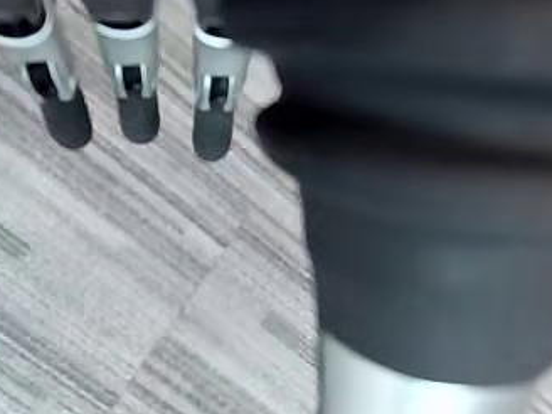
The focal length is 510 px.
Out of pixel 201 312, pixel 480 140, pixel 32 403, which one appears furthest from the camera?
pixel 201 312

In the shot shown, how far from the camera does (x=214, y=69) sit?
0.516 ft

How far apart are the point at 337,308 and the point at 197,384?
52.8cm

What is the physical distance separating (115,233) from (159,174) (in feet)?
0.29

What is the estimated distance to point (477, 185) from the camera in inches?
2.97

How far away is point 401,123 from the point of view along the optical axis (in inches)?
3.07

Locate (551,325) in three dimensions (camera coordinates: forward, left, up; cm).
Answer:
(8.2, -4.1, -1.8)

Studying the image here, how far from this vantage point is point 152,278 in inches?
22.52

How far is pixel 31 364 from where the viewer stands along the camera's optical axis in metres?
0.50

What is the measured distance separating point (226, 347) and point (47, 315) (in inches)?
8.22

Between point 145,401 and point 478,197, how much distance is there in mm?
543

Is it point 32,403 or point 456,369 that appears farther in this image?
point 32,403

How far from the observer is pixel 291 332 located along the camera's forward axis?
0.63 m

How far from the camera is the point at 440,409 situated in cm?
8.4

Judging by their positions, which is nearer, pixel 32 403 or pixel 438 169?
pixel 438 169

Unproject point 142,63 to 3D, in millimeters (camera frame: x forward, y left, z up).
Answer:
(162, 43, 46)

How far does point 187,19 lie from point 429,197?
0.64m

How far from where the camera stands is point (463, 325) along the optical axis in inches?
3.13

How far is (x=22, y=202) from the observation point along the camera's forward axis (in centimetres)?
52.6

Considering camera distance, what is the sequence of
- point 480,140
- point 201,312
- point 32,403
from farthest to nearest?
point 201,312, point 32,403, point 480,140

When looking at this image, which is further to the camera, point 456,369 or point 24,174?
point 24,174

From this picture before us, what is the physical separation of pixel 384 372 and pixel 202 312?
20.68 inches

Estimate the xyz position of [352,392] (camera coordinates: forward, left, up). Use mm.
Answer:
(89, -13, -33)
